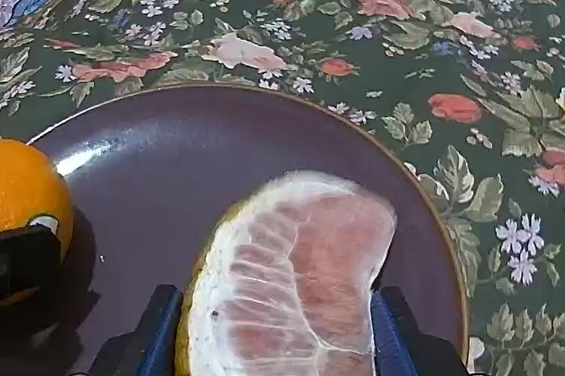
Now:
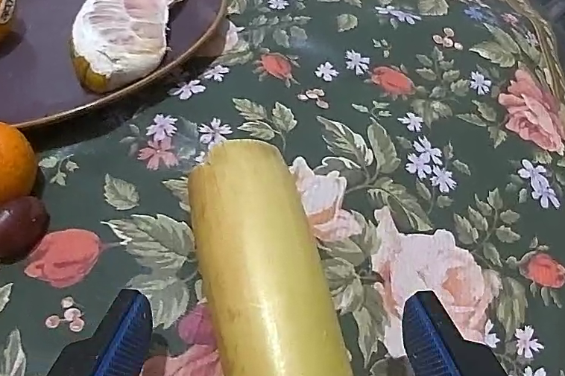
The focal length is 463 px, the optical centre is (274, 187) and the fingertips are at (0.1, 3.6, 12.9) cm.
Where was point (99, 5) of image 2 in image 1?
[246, 284]
